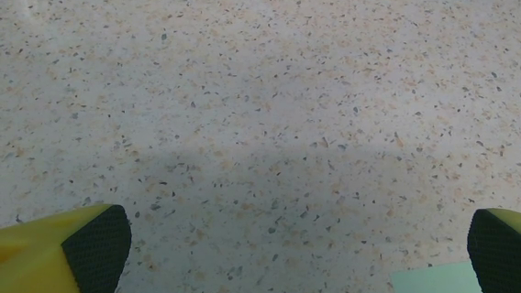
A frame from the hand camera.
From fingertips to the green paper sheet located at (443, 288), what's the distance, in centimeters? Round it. 10 cm
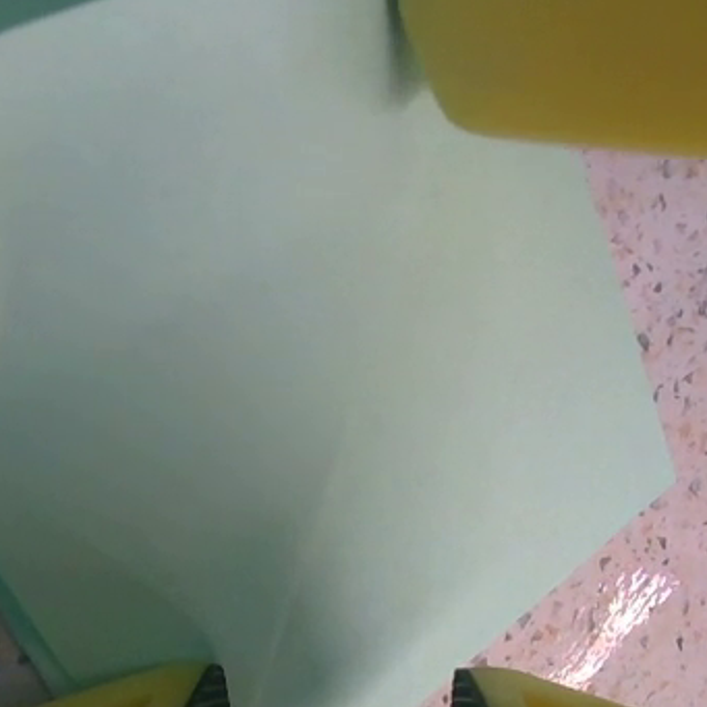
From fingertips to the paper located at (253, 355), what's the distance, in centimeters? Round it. 4 cm
